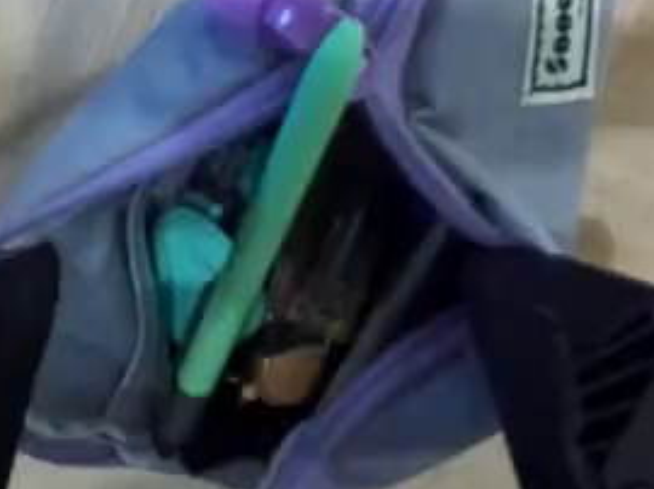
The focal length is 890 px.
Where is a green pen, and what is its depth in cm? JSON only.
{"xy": [330, 71], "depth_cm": 19.0}
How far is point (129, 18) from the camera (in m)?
0.271
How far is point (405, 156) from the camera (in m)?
0.205
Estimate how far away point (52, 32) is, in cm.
27.5
